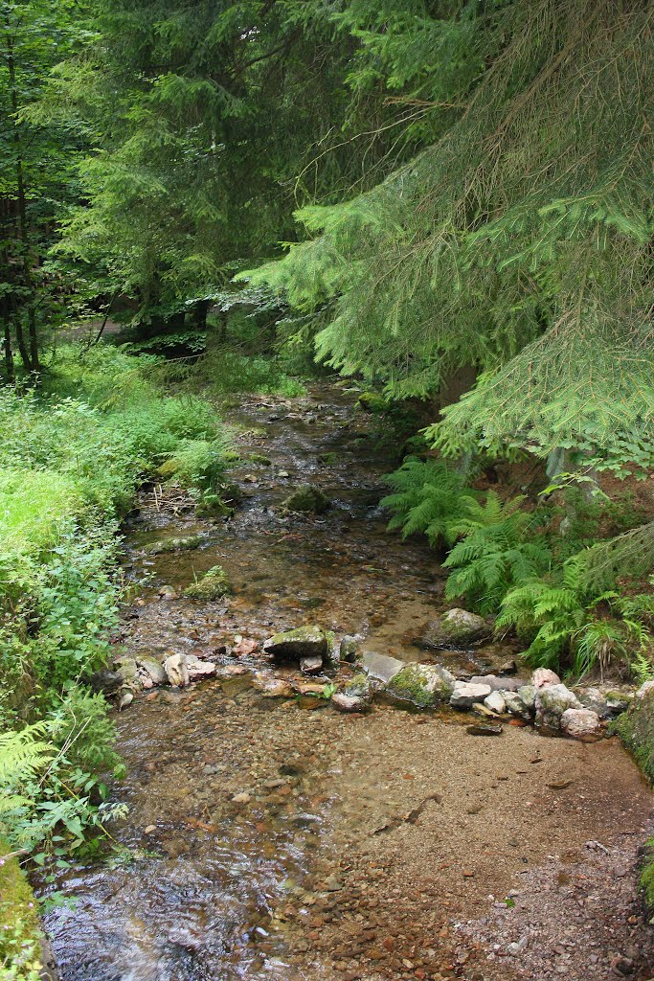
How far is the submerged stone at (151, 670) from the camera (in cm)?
642.2
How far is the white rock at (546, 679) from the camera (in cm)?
627.3
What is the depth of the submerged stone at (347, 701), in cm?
604.7
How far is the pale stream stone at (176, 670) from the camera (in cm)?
639.5
